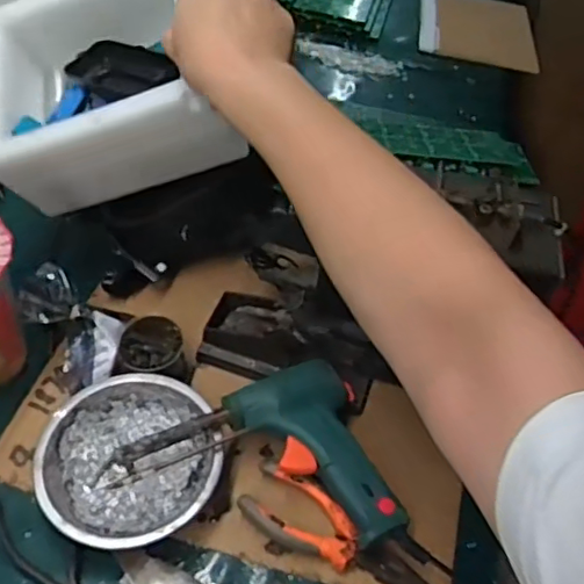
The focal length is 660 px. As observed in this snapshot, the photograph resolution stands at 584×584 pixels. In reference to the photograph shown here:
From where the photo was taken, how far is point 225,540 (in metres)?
0.49

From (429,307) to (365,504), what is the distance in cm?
19.6

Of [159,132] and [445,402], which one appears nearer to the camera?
[445,402]

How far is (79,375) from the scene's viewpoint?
0.54 meters

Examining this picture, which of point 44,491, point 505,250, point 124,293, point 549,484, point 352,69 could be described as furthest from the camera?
point 352,69

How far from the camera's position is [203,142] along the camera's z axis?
1.660 feet

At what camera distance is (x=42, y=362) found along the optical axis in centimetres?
56.7

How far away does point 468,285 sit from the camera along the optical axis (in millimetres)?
324

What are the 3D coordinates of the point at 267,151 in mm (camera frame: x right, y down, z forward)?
(-15, -85, 394)

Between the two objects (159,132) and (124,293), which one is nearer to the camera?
(159,132)

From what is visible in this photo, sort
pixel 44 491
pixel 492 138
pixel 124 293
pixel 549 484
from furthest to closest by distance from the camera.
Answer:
pixel 492 138
pixel 124 293
pixel 44 491
pixel 549 484

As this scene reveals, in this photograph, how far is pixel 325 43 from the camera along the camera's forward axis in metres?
0.99

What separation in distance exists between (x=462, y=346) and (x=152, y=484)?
11.18 inches

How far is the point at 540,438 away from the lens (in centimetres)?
26.7

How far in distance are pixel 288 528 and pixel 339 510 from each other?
0.134 ft

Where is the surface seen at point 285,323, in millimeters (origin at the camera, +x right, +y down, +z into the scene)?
(-6, 26, 547)

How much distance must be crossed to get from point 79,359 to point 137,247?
0.12 metres

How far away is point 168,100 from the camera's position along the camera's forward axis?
1.542 ft

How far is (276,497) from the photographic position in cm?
50.8

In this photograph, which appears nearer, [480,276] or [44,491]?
[480,276]

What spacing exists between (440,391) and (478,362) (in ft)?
0.09

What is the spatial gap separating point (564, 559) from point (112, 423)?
0.37m

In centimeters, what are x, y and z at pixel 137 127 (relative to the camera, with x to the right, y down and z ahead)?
(-11.5, -12.4, 49.2)
